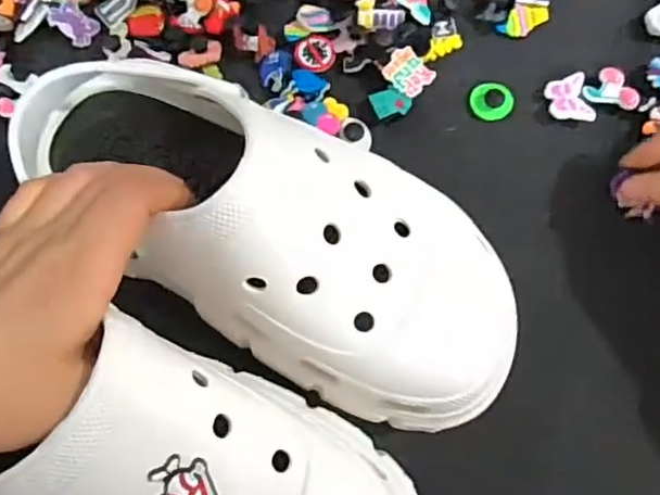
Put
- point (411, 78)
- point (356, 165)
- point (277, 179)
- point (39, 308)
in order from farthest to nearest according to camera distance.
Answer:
point (411, 78), point (356, 165), point (277, 179), point (39, 308)

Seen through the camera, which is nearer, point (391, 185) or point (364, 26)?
point (391, 185)

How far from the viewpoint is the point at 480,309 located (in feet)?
0.879

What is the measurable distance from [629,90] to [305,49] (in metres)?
0.188

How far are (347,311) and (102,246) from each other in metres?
0.100

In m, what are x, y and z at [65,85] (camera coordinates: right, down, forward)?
(-0.123, -0.075, 0.282)

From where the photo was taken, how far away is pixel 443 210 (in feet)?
0.935

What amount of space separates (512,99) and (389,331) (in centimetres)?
18.7

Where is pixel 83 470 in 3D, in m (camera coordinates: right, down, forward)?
(-0.088, 0.080, 0.218)

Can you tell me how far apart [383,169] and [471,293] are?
0.220 feet

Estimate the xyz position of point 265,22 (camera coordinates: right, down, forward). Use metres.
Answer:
(-0.041, -0.143, 0.392)

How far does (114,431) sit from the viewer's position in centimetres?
21.4

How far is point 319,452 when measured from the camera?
9.41 inches

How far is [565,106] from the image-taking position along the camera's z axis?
0.364 metres

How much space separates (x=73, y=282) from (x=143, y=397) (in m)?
0.051

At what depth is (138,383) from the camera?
0.222 metres

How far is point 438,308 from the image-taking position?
26.3 cm

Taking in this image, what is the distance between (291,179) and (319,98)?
12.9 centimetres

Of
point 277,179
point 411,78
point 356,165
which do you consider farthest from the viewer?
point 411,78

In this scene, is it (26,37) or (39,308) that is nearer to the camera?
(39,308)

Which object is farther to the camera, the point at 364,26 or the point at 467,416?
the point at 364,26

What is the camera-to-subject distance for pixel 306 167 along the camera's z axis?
262 millimetres

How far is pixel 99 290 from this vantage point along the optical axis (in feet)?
0.755
